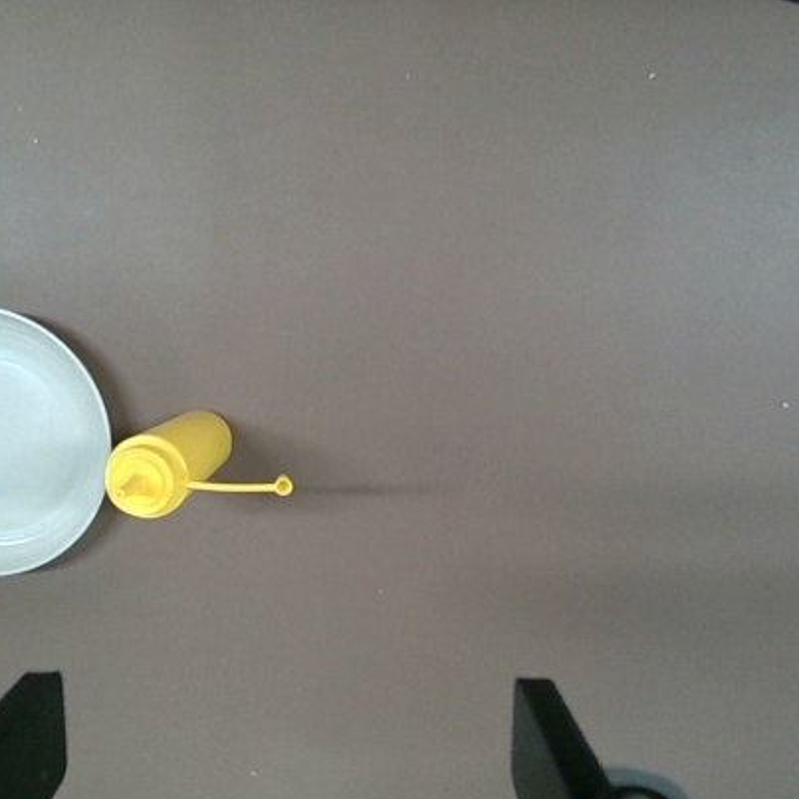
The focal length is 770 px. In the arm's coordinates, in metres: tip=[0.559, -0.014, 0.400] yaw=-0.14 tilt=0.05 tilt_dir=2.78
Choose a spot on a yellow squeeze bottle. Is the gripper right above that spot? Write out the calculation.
Yellow squeeze bottle: pixel (167, 462)
Where the gripper would land: (352, 439)
Error right in the picture ≈ -0.098 m
Error up in the picture ≈ 0.006 m (as if seen from straight overhead; perspective puts the point's pixel below the landing spot)
Picture right, in the arm's axes = (cos(yaw), sin(yaw)) = (cos(-0.14), sin(-0.14)) = (0.990, -0.140)
Picture up, in the arm's axes = (-sin(yaw), cos(yaw)) = (0.140, 0.990)
Move = error right · picture right + error up · picture up = -0.098 · (0.990, -0.140) + 0.006 · (0.140, 0.990) = (-0.096, 0.020) m
New position = tip + move = (0.559, -0.014) + (-0.096, 0.020) = (0.463, 0.006) m
Distance to move = √((-0.096)² + 0.020²) = 0.098 m
Lined up (within 0.02 m)? 0.098 ≥ 0.02, so no
